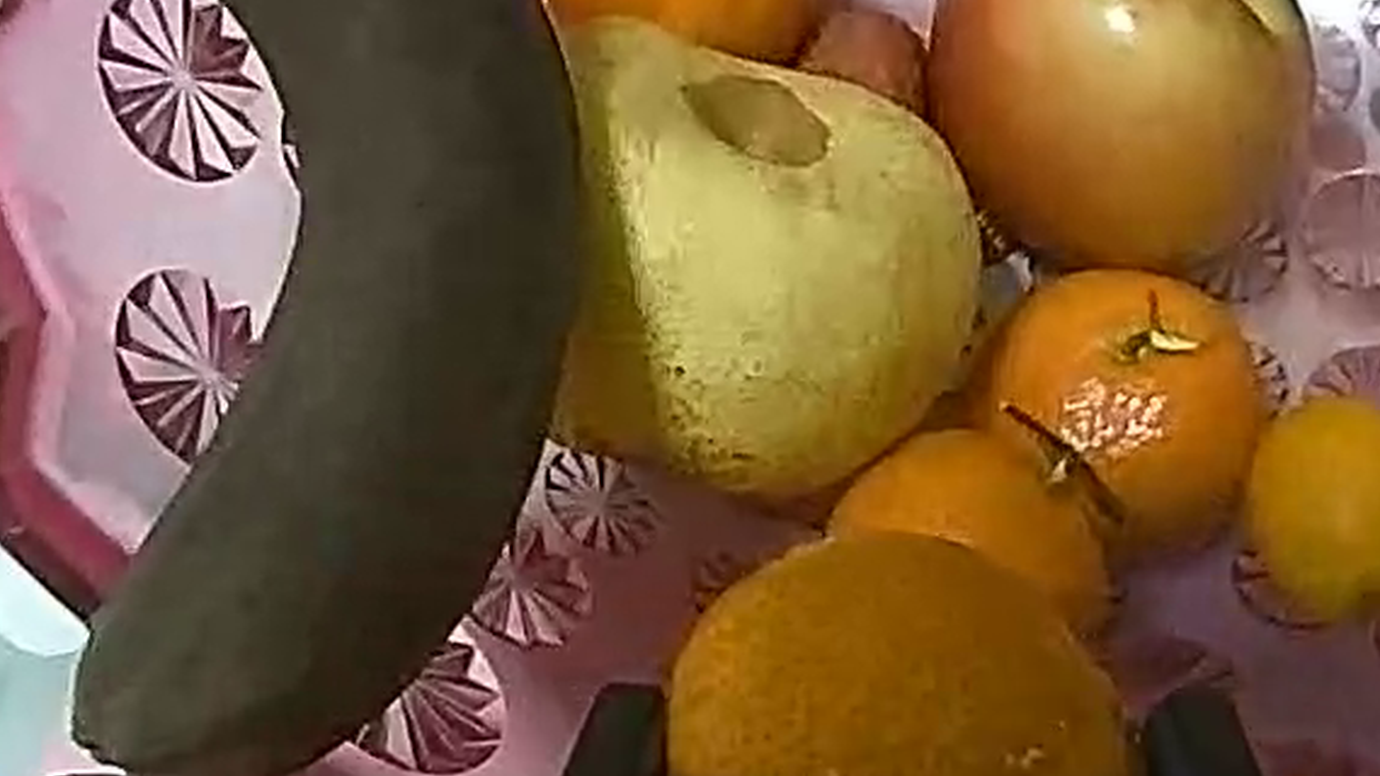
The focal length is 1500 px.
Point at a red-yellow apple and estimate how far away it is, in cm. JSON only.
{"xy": [1121, 64], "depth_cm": 21.0}
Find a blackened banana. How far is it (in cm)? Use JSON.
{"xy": [340, 525], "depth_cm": 12.8}
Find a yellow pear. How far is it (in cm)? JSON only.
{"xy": [784, 238], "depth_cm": 17.5}
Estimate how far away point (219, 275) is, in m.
0.18
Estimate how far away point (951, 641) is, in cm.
10.8
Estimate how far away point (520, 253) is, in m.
0.15
